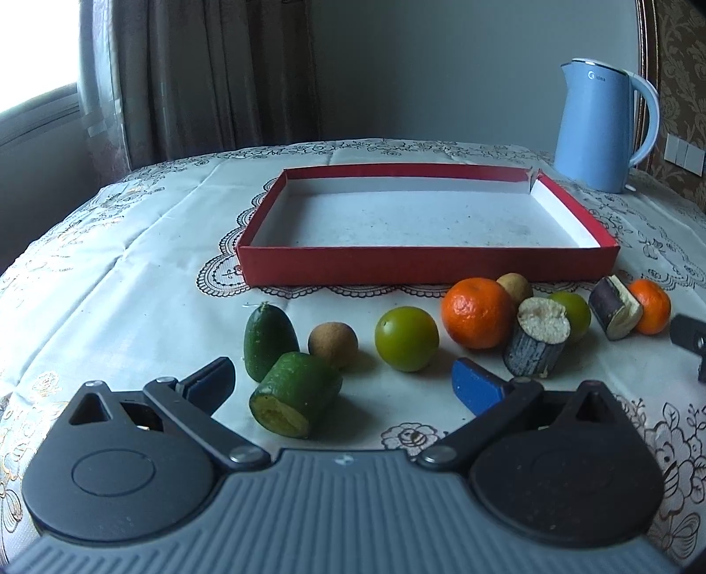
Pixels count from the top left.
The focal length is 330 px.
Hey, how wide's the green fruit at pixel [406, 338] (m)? 0.033 m
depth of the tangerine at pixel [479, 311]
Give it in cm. 16.4 cm
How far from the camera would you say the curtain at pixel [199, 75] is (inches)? 28.1 in
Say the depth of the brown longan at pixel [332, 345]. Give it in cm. 16.7 cm
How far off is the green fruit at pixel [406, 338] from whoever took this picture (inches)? 6.2 in
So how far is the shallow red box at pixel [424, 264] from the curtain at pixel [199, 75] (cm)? 87.2 cm
